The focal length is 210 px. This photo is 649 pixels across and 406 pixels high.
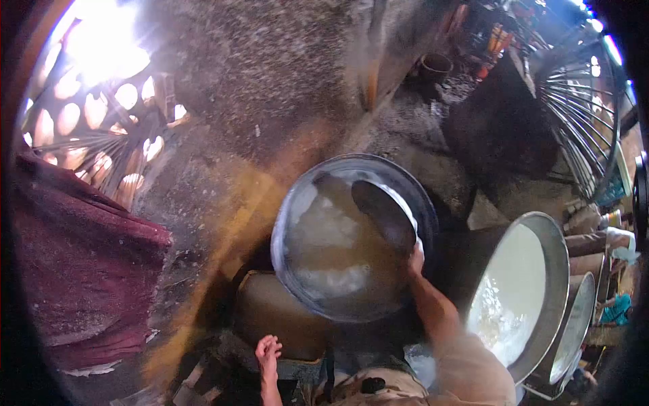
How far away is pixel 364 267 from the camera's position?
744 millimetres

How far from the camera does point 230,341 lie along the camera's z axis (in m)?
1.045

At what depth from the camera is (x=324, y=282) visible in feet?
2.582

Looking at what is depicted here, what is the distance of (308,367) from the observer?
1003 millimetres

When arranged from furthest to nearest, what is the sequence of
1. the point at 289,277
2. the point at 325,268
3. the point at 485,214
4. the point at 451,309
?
the point at 485,214, the point at 325,268, the point at 289,277, the point at 451,309

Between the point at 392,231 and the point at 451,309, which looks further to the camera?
the point at 392,231

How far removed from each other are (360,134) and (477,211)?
3.179ft

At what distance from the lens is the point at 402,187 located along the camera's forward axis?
2.588 ft

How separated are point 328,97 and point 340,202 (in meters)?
0.409

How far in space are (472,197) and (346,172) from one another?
101.9 centimetres

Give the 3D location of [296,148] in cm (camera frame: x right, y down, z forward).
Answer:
(-13.7, -21.8, 77.7)

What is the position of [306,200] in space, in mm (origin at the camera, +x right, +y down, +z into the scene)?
(-101, -20, 813)

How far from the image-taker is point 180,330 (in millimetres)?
710

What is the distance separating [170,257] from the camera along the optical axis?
0.454 metres

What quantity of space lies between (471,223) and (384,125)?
0.926 m

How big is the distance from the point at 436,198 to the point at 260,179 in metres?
1.183

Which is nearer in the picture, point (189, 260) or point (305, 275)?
point (189, 260)

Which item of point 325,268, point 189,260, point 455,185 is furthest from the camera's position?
point 455,185

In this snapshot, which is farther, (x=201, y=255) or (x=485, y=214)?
(x=485, y=214)

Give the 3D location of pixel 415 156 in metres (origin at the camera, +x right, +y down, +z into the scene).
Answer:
(0.599, -0.350, 1.381)

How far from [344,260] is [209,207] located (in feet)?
1.705

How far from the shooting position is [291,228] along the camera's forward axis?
0.833 metres

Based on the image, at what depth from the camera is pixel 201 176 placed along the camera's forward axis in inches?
17.10
